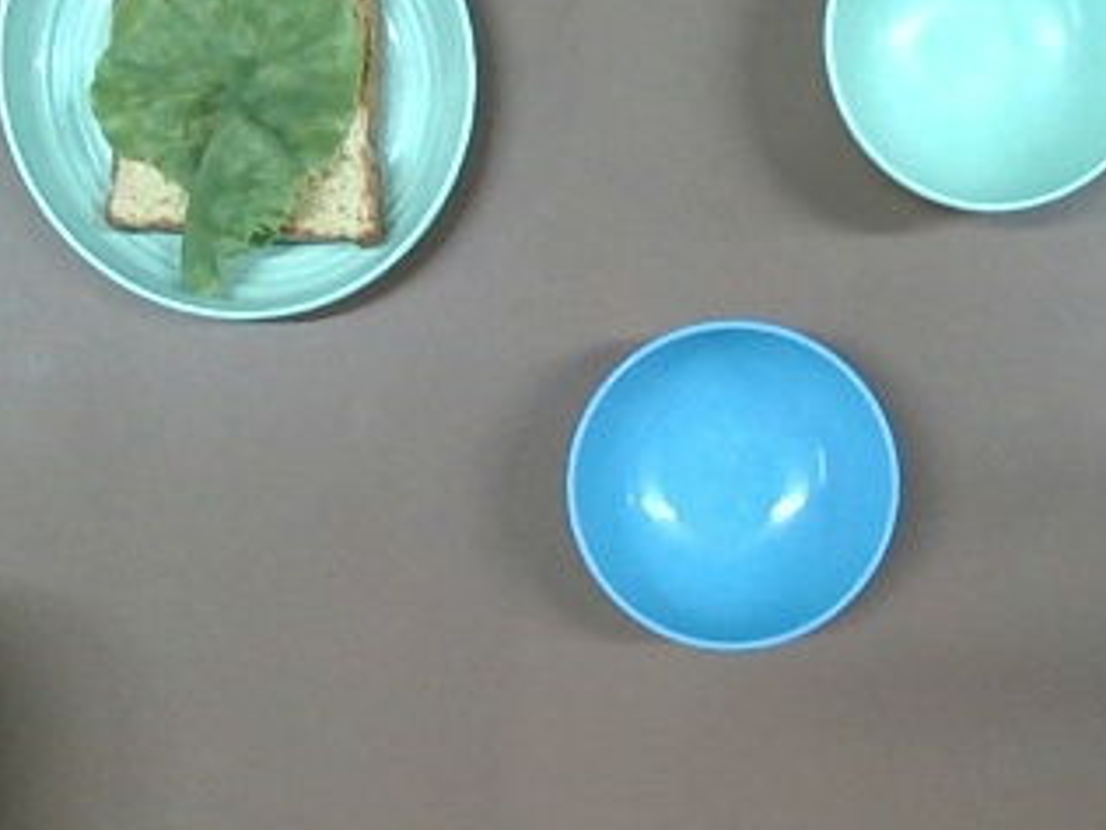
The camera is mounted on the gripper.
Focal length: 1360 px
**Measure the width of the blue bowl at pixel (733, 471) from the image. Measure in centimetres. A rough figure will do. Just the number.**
14

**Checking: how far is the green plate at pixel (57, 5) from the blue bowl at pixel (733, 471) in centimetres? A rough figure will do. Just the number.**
35

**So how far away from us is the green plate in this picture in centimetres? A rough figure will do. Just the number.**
56

